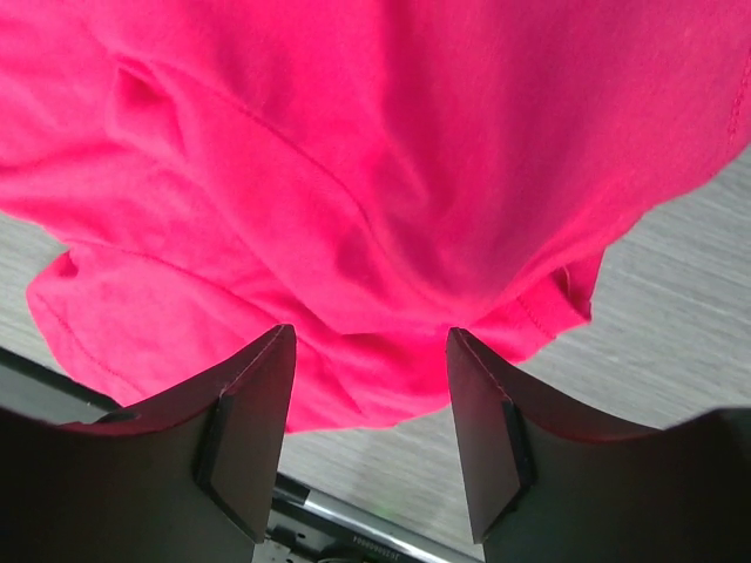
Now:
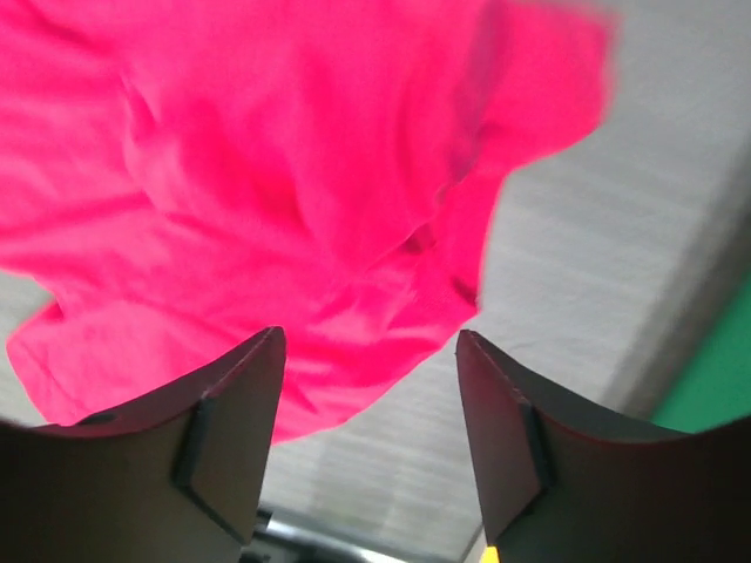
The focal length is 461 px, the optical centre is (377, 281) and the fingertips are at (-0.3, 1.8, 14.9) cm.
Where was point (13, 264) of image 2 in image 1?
[17, 208]
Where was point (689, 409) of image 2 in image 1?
out of view
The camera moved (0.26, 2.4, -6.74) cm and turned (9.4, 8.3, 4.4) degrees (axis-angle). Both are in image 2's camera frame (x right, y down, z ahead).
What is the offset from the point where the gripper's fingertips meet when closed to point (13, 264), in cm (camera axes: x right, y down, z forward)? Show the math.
Same point in image 1: (17, 208)
Lens distortion: small
Without the rotation = (17, 208) rotated by (-9.4, -8.3, -4.4) degrees = (-104, 314)
Shift in x = -104 - 13 = -117 px
Pixels from centre = -104 - 377 = -481 px
Depth = (focal length * move right - pixels from centre * move ahead) / shift = (461 * 0.26 - (-481) * (-6.74)) / (-117) = (119.86 - 3241.94) / (-117) = -3122.08 / (-117) = 26.7 cm
Right of the camera: about -21.4 cm
Down from the camera: about -1.0 cm
Offset = (right, down, depth) - fingertips = (-21.4, -1.0, 26.7) - (-0.3, 1.8, 14.9) = (-21.1, -2.8, 11.8) cm
Between the fingers? no
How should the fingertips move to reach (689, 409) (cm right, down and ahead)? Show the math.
Same point in image 1: out of view, so can't triangulate
Depth by eye: about 23.0 cm
Right of the camera: about 15.8 cm
Down from the camera: about 6.5 cm
Offset = (right, down, depth) - fingertips = (15.8, 6.5, 23.0) - (-0.3, 1.8, 14.9) = (16.1, 4.7, 8.1) cm
Between the fingers? no
